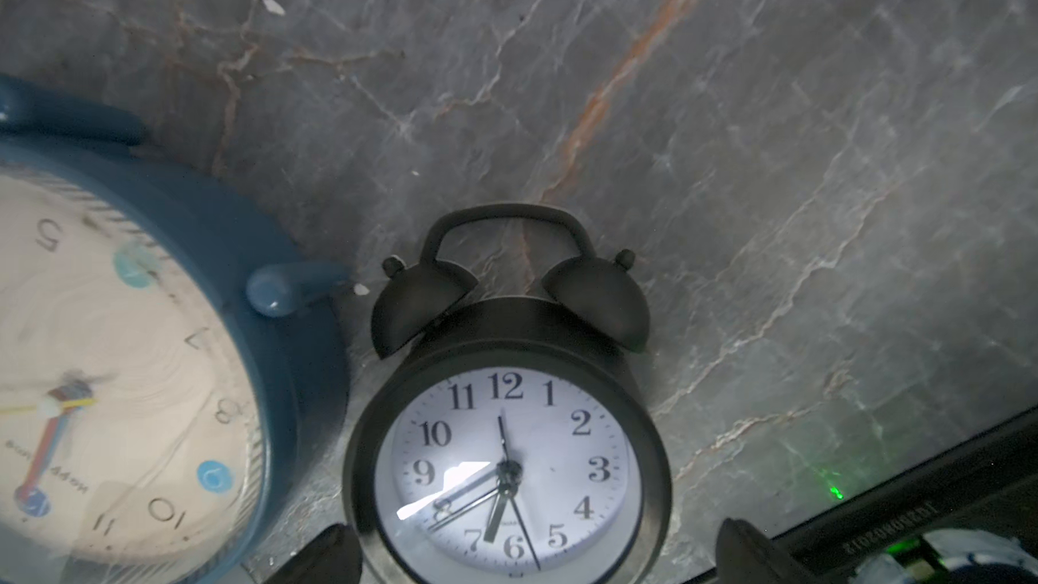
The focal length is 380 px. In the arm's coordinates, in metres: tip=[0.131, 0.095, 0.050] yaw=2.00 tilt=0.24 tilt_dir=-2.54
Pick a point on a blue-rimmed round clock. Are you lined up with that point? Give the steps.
Blue-rimmed round clock: pixel (119, 384)
Going straight down, the gripper lands at: (542, 507)
Error right in the image: about -0.116 m
Error up in the image: about 0.031 m
Image right, in the arm's axes = (cos(yaw), sin(yaw)) = (cos(2.00), sin(2.00)) = (-0.416, 0.909)
Image up, in the arm's axes = (-sin(yaw), cos(yaw)) = (-0.909, -0.416)
Move = error right * image right + error up * image up = -0.116 * (-0.416, 0.909) + 0.031 * (-0.909, -0.416) = (0.020, -0.118) m
Goal = tip + move = (0.131, 0.095) + (0.020, -0.118) = (0.151, -0.023) m
Length of the move = sqrt(0.020^2 + (-0.118)^2) = 0.120 m
Lined up (within 0.02 m)? 0.120 >= 0.02, so no
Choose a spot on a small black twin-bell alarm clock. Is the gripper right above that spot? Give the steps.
Small black twin-bell alarm clock: pixel (505, 467)
Going straight down, the gripper lands at: (542, 507)
Error right in the image: about -0.010 m
Error up in the image: about 0.012 m
Image right, in the arm's axes = (cos(yaw), sin(yaw)) = (cos(2.00), sin(2.00)) = (-0.416, 0.909)
Image up, in the arm's axes = (-sin(yaw), cos(yaw)) = (-0.909, -0.416)
Move = error right * image right + error up * image up = -0.010 * (-0.416, 0.909) + 0.012 * (-0.909, -0.416) = (-0.007, -0.014) m
Goal = tip + move = (0.131, 0.095) + (-0.007, -0.014) = (0.124, 0.081) m
Length of the move = sqrt((-0.007)^2 + (-0.014)^2) = 0.016 m
Lined up (within 0.02 m)? 0.016 < 0.02, so yes
